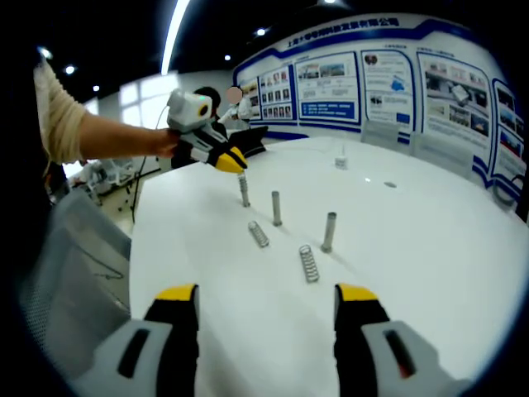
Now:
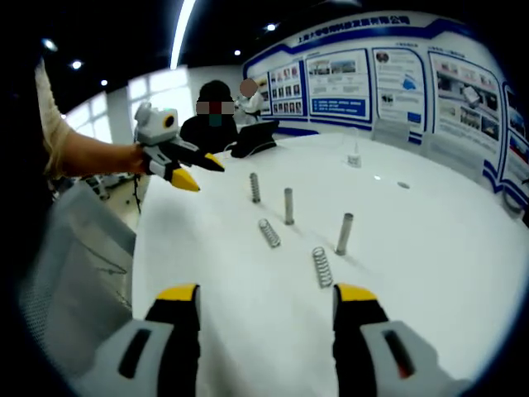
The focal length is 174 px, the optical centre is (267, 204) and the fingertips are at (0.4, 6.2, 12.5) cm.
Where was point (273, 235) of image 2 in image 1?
[263, 236]
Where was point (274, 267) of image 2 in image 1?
[264, 267]
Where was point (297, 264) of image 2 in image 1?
[285, 263]
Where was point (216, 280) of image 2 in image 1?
[209, 281]
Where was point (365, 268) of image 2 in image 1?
[352, 265]
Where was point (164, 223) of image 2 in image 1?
[158, 227]
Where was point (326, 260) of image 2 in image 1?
[312, 257]
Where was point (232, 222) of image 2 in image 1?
[223, 224]
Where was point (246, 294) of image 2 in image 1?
[238, 293]
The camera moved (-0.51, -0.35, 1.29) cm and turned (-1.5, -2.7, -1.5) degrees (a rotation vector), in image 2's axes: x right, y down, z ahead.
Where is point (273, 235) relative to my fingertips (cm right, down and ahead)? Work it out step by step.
Same point in image 1: (263, 236)
Lens distortion: small
Without the rotation = (263, 236) rotated by (1.5, 2.7, 1.5) degrees = (270, 231)
Parallax in y = 231 - 235 = -4 px, too small to triangulate
Depth ~ 23.5 cm
Right of the camera = (x - centre x) * depth / focal length = (273 - 267) * 23.5 / 174 = 0.8 cm
Down from the camera = (y - centre y) * depth / focal length = (235 - 204) * 23.5 / 174 = 4.2 cm
Offset = (right, down, depth) - fingertips = (0.8, 4.2, 23.5) - (0.4, 6.2, 12.5) = (0.4, -2.0, 11.0) cm
Between the fingers? no
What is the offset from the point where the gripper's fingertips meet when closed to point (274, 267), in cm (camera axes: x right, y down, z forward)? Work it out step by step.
Same point in image 1: (264, 267)
Lens distortion: small
Without the rotation = (264, 267) rotated by (1.5, 2.7, 1.5) degrees = (271, 262)
Parallax in y = 262 - 267 = -5 px, too small to triangulate
Depth ~ 19.9 cm
Right of the camera ~ 0.9 cm
Down from the camera ~ 7.6 cm
Offset = (right, down, depth) - fingertips = (0.9, 7.6, 19.9) - (0.4, 6.2, 12.5) = (0.5, 1.4, 7.4) cm
Between the fingers? no
